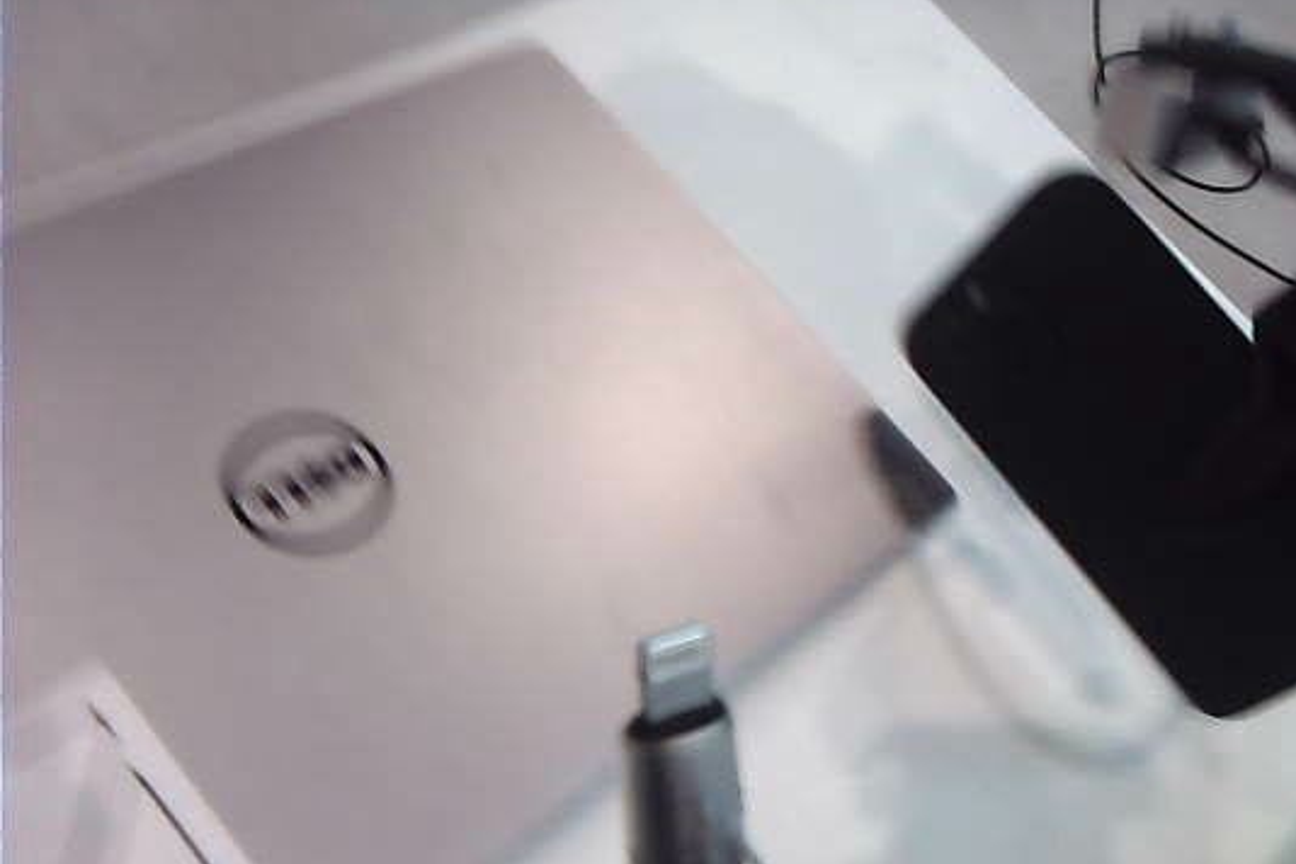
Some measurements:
**A tray lid slides in from the camera's right side. Which is hidden first: the silver Dell laptop or the phone?
A) the silver Dell laptop
B) the phone**
B

**Starting from the centre of the picture, which direction leads toward the silver Dell laptop, right or left?
A) right
B) left**
B

**Laying a cloth over one half of the frame, right or left, which half leaves the phone uncovered?
A) right
B) left**
B

